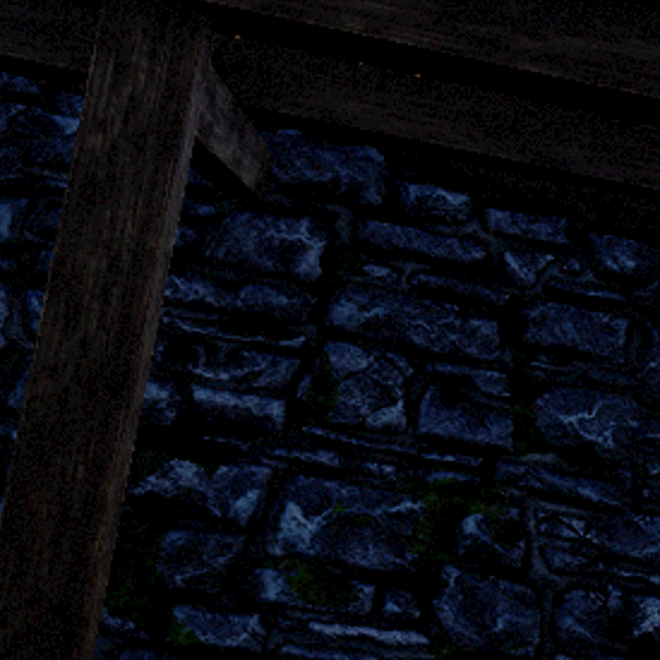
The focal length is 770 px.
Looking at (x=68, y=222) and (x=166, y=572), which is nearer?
(x=68, y=222)

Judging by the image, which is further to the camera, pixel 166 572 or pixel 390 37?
pixel 166 572

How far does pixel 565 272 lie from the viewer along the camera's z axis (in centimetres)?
511

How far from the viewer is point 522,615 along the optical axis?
4.78 meters

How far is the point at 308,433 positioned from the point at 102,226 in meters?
2.51

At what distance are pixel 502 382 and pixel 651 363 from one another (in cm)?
106

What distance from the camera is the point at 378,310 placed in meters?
5.05

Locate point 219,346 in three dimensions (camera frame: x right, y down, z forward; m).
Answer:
(-0.67, 0.10, 5.09)

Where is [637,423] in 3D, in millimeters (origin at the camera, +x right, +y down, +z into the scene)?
(2111, 639, 5011)

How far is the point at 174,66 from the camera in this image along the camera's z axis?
2.77 m

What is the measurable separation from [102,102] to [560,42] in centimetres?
161

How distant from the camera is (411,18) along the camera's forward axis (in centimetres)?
265

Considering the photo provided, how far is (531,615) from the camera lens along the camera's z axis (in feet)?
15.7

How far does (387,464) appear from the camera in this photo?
4.97 m

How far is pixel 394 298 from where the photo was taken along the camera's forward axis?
5.08 meters

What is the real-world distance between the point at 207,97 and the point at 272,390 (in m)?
2.15

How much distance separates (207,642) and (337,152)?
320 cm

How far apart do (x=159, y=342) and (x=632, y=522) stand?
10.9 ft

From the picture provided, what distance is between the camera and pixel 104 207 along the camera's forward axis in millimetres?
2781

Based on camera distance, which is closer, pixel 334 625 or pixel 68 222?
pixel 68 222

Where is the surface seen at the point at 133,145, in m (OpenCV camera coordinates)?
(-0.66, -0.64, 2.78)
